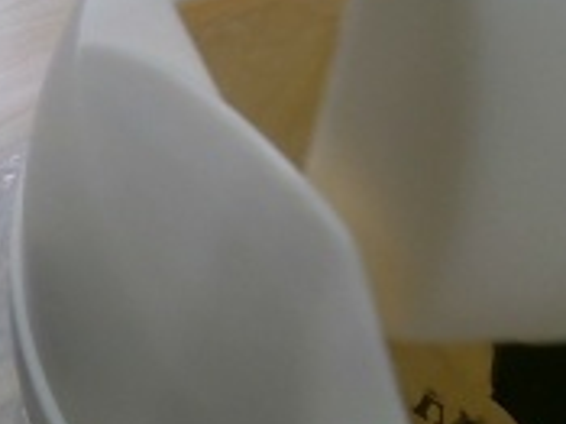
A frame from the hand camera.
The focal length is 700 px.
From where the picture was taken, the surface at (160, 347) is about 67 millimeters away.
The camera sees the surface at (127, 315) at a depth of 69 millimeters.
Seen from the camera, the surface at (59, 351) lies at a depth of 80 millimeters.
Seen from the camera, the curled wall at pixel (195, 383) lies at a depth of 65 millimeters.
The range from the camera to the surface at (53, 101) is 78 millimeters.
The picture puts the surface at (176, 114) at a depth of 65 millimeters.
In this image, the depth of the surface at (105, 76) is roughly 71 millimeters.
